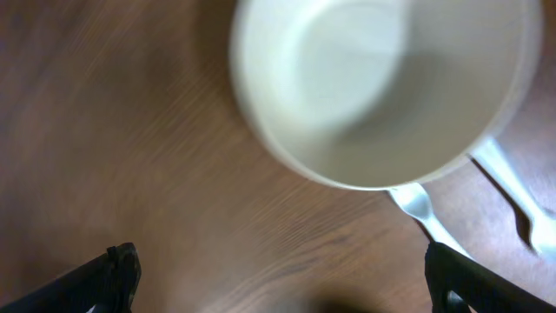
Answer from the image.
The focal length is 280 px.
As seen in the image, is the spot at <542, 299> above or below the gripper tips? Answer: Below
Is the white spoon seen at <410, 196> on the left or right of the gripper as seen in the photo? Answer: Right
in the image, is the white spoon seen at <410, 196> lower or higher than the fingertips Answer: Higher
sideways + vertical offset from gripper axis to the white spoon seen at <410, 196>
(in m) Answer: Right 0.116 metres, down 0.062 metres
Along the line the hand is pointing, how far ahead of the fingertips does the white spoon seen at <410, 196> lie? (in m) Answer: ~0.135 metres
